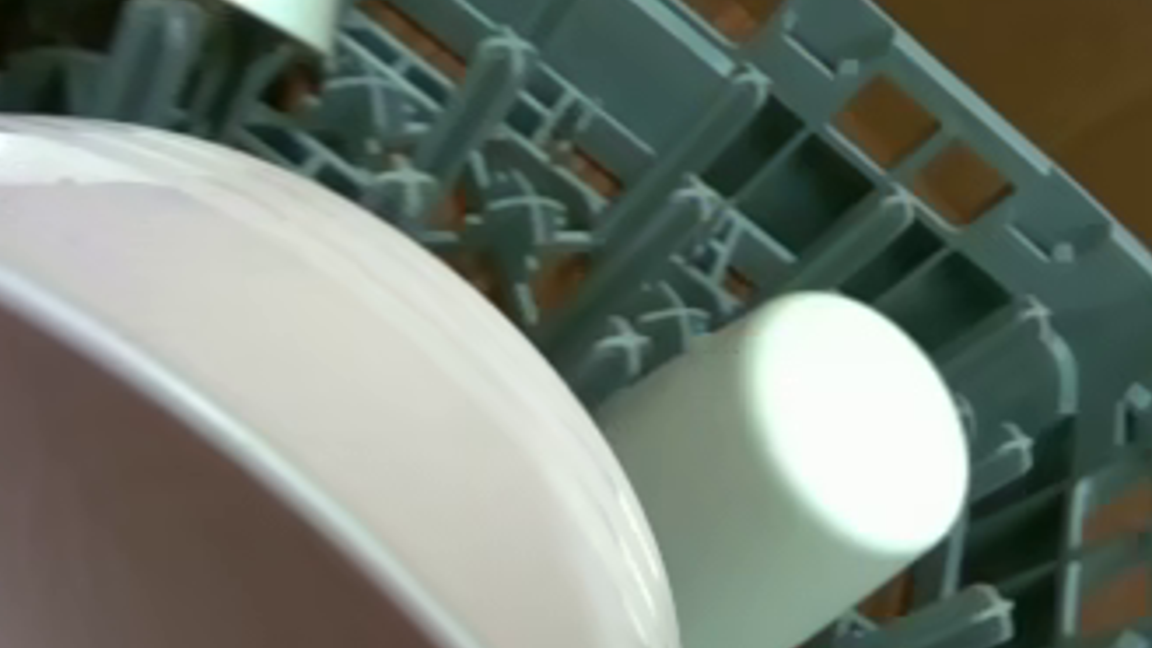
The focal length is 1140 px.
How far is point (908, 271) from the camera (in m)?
0.376
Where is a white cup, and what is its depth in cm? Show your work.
Location: (786, 439)
Opposite edges: (700, 343), (856, 597)
Apparent size = √((856 − 700)² + (597 − 343)²) = 298 px
Physical size ≈ 5.8 cm
Distance = focal length × physical size ÷ apparent size = 1140 × 5.8 ÷ 298 = 22.2 cm
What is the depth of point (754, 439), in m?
0.212
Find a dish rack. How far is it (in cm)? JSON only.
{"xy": [625, 103], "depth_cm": 35.2}
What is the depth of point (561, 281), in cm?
33.8
